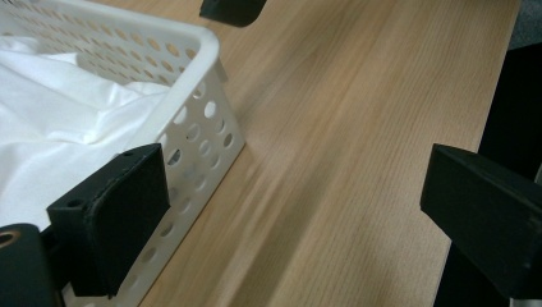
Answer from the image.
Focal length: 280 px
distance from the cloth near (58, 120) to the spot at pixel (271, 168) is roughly 5 in
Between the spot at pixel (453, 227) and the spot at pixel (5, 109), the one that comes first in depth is the spot at pixel (453, 227).
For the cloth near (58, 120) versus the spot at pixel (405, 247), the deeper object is the cloth near (58, 120).
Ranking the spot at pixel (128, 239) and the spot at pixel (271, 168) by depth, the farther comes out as the spot at pixel (271, 168).
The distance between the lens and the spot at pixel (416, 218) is 6 in.
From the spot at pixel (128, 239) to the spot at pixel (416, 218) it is 5 in.
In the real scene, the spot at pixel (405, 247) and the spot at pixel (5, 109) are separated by 9 in, point to point.
